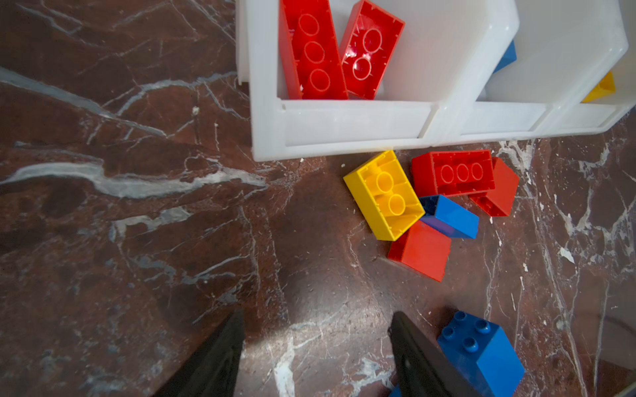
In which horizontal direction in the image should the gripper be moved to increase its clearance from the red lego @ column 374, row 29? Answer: Left.
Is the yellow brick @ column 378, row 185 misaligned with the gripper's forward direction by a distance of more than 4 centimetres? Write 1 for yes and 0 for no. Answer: 1
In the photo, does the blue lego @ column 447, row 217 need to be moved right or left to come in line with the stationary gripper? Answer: Left.
